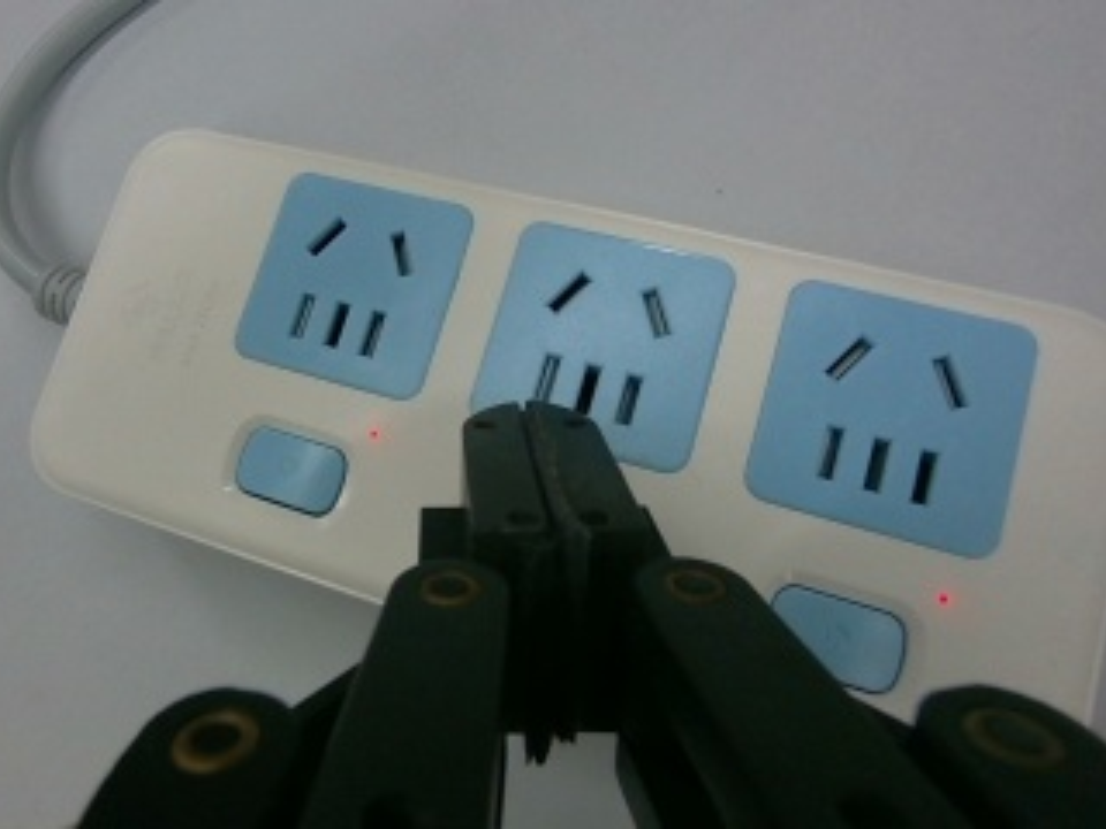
The arm must reach the blue switch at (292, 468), starting from the power strip; which direction across the image is that, left or right? left
To wedge a folded napkin into the gap between the blue switch and the power strip, which side of the blue switch should it go against, from the camera's view: right or left? right
